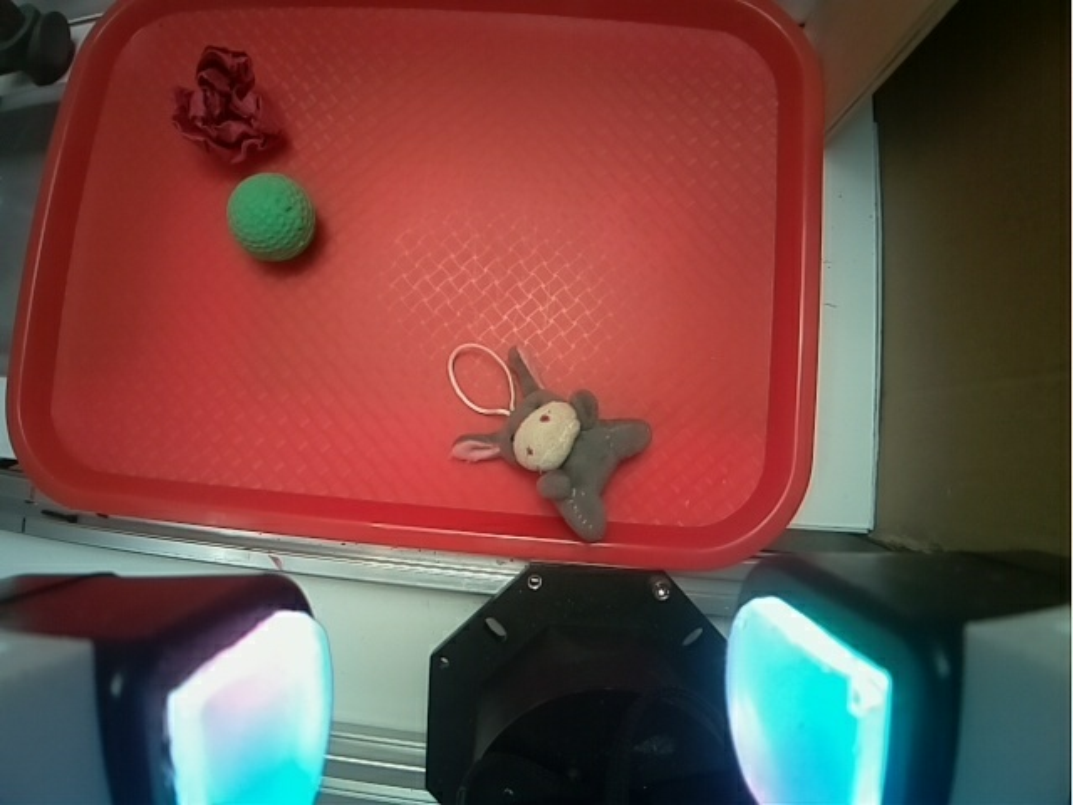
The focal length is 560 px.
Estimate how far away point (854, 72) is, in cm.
26.2
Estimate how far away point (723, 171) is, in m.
0.284
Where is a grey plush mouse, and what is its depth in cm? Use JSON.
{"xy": [557, 438], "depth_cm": 24.1}
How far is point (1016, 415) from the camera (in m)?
0.197
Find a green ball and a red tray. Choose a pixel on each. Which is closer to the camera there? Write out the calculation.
Green ball: pixel (270, 218), depth ≈ 25.0 cm
Red tray: pixel (421, 116), depth ≈ 28.8 cm
Comparison: 25.0 < 28.8
Answer: green ball
